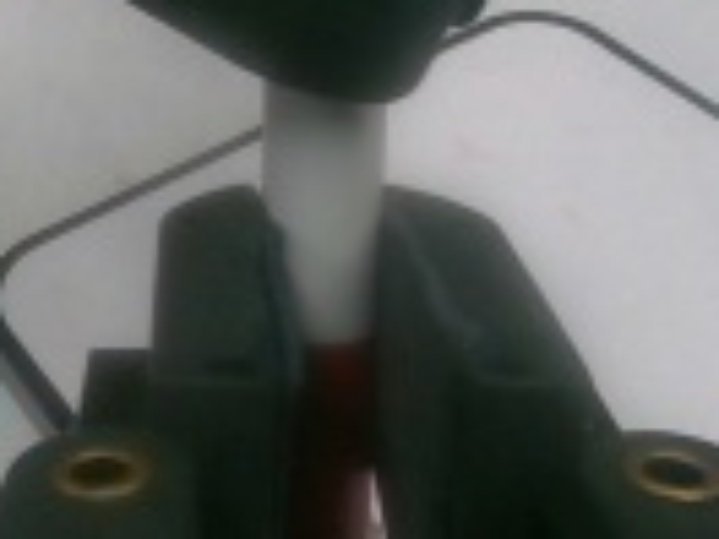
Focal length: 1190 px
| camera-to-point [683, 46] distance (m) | 0.293 |
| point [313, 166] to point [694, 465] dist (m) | 0.035 |
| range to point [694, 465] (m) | 0.071 |
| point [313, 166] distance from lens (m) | 0.090 |
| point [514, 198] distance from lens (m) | 0.249 |
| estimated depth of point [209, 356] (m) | 0.074 |
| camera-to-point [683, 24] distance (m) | 0.299 |
